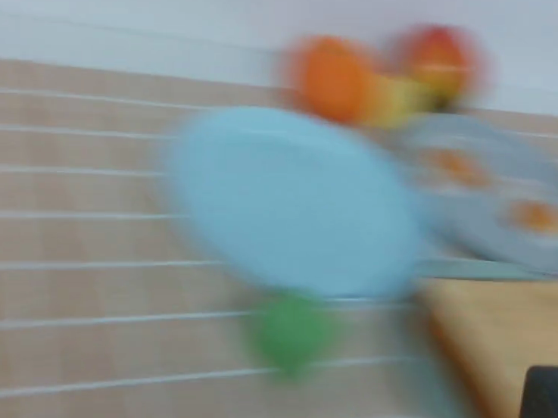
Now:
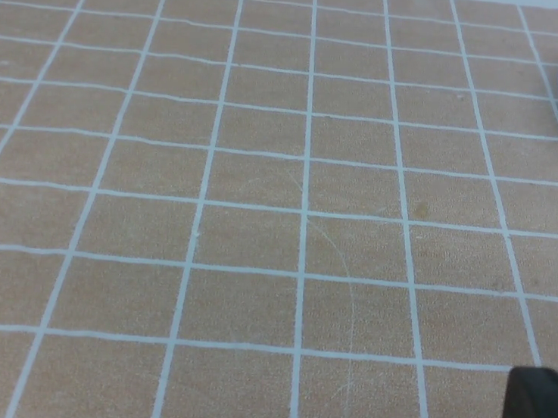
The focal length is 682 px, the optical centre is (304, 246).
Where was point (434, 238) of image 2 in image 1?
[60, 336]
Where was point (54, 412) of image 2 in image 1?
out of view
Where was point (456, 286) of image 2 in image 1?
[77, 382]
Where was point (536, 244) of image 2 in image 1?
[154, 328]
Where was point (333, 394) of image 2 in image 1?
out of view
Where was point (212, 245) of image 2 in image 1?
out of view
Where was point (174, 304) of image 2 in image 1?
out of view
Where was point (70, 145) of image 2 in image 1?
out of view
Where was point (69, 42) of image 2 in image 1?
out of view
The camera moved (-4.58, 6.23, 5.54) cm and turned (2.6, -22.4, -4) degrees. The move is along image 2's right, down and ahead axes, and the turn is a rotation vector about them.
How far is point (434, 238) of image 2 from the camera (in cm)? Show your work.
Match in image 1: (60, 336)
Lens distortion: small
Corrected for the turn = (60, 336) rotated by (-2.6, 22.4, 4) degrees = (329, 354)
Parallax in y = 354 - 238 = 116 px
Pixels from centre = 354 - 246 = 108 px
Depth = (focal length * move down - pixels from centre * move ahead) / parallax = (682 * 6.23 - 108 * 5.54) / 116 = (4248.86 - 598.32) / 116 = 3650.54 / 116 = 31.5 cm
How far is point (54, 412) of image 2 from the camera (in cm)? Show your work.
Match in image 1: out of view, so can't triangulate
Depth by eye ≈ 23.3 cm
